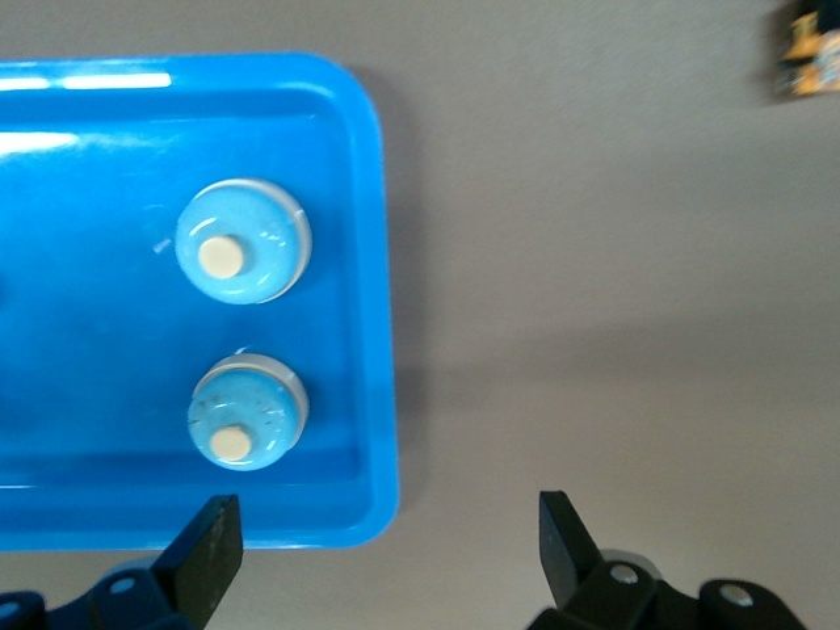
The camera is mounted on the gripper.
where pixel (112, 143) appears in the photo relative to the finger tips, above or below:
above
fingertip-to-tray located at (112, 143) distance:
22 cm
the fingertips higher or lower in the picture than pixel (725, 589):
higher
